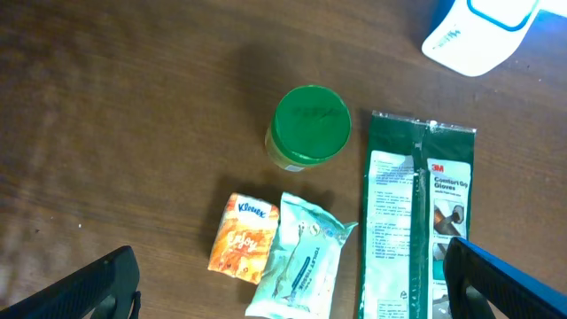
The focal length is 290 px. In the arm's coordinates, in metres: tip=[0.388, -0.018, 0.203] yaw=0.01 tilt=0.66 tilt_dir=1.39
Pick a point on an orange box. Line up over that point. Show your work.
Orange box: at (249, 222)
Going straight down, the gripper lands at: (253, 231)
Offset right in the picture ≈ -0.004 m
Offset up in the picture ≈ 0.008 m
Picture right, in the arm's axes = (cos(yaw), sin(yaw)) = (cos(0.01), sin(0.01)) = (1.000, 0.010)
Picture up, in the arm's axes = (-sin(yaw), cos(yaw)) = (-0.010, 1.000)
Move = offset right · picture right + offset up · picture up = -0.004 · (1.000, 0.010) + 0.008 · (-0.010, 1.000) = (-0.004, 0.008) m
Goal = tip + move = (0.388, -0.018) + (-0.004, 0.008) = (0.384, -0.010) m
Distance to move = √((-0.004)² + 0.008²) = 0.009 m
Lined up before the move (within 0.02 m)? 0.009 < 0.02, so yes
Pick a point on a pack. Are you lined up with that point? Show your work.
Pack: at (418, 171)
Going straight down, the gripper lands at: (253, 231)
Offset right in the picture ≈ 0.190 m
Offset up in the picture ≈ 0.068 m
Picture right, in the arm's axes = (cos(yaw), sin(yaw)) = (cos(0.01), sin(0.01)) = (1.000, 0.010)
Picture up, in the arm's axes = (-sin(yaw), cos(yaw)) = (-0.010, 1.000)
Move = offset right · picture right + offset up · picture up = 0.190 · (1.000, 0.010) + 0.068 · (-0.010, 1.000) = (0.189, 0.070) m
Goal = tip + move = (0.388, -0.018) + (0.189, 0.070) = (0.577, 0.052) m
Distance to move = √(0.189² + 0.070²) = 0.202 m
Lined up (within 0.02 m)? 0.202 ≥ 0.02, so no
